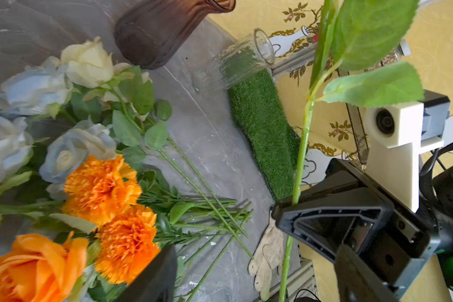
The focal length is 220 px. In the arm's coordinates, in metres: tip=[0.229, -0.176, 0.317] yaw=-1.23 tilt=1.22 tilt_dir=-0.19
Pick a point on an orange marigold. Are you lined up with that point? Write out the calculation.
Orange marigold: pixel (126, 235)
Spot straight below the gripper: (83, 256)
Gap right in the image ≈ 0.039 m
Gap up in the image ≈ 0.017 m
Image right, in the arm's axes = (cos(yaw), sin(yaw)) = (cos(-1.23), sin(-1.23)) = (0.334, -0.942)
Image up, in the arm's axes = (-sin(yaw), cos(yaw)) = (0.942, 0.334)
Move = gap right × image right + gap up × image up = 0.039 × (0.334, -0.942) + 0.017 × (0.942, 0.334) = (0.029, -0.031) m
Target = tip + move = (0.229, -0.176) + (0.029, -0.031) = (0.258, -0.207) m
Distance to move = √(0.029² + (-0.031)²) = 0.042 m
Lined up (within 0.02 m)? 0.042 ≥ 0.02, so no
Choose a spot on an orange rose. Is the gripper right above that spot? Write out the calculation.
Orange rose: pixel (20, 287)
Spot straight below the gripper: (83, 256)
Gap right in the image ≈ -0.030 m
Gap up in the image ≈ -0.019 m
Image right, in the arm's axes = (cos(yaw), sin(yaw)) = (cos(-1.23), sin(-1.23)) = (0.334, -0.942)
Image up, in the arm's axes = (-sin(yaw), cos(yaw)) = (0.942, 0.334)
Move = gap right × image right + gap up × image up = -0.030 × (0.334, -0.942) + (-0.019) × (0.942, 0.334) = (-0.028, 0.022) m
Target = tip + move = (0.229, -0.176) + (-0.028, 0.022) = (0.201, -0.154) m
Distance to move = √((-0.028)² + 0.022²) = 0.036 m
Lined up (within 0.02 m)? 0.036 ≥ 0.02, so no
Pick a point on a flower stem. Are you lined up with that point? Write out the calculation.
Flower stem: pixel (201, 176)
Spot straight below the gripper: (83, 256)
Gap right in the image ≈ 0.220 m
Gap up in the image ≈ 0.138 m
Image right, in the arm's axes = (cos(yaw), sin(yaw)) = (cos(-1.23), sin(-1.23)) = (0.334, -0.942)
Image up, in the arm's axes = (-sin(yaw), cos(yaw)) = (0.942, 0.334)
Move = gap right × image right + gap up × image up = 0.220 × (0.334, -0.942) + 0.138 × (0.942, 0.334) = (0.203, -0.161) m
Target = tip + move = (0.229, -0.176) + (0.203, -0.161) = (0.432, -0.337) m
Distance to move = √(0.203² + (-0.161)²) = 0.259 m
Lined up (within 0.02 m)? 0.259 ≥ 0.02, so no
